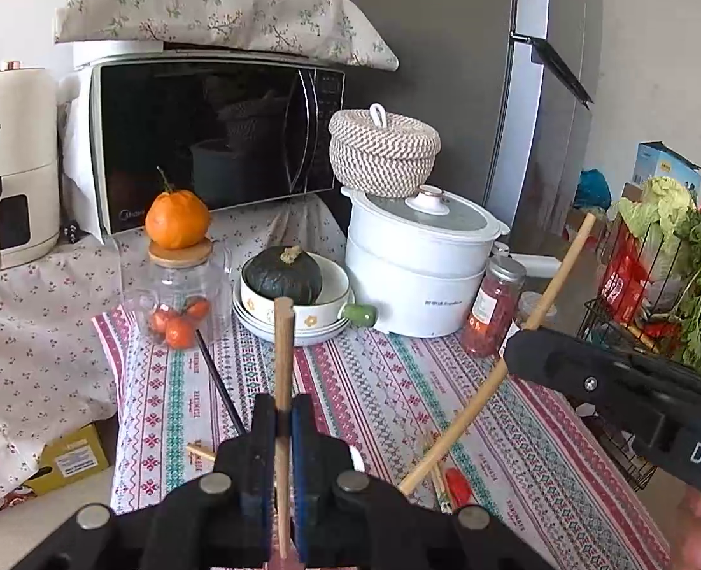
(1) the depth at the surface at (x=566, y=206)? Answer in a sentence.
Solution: The surface at (x=566, y=206) appears at a camera distance of 1.233 m.
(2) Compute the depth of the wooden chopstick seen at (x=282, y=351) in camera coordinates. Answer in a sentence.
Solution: Measured from the camera, the wooden chopstick seen at (x=282, y=351) is 0.114 m away.
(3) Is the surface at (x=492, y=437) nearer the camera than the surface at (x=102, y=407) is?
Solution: Yes.
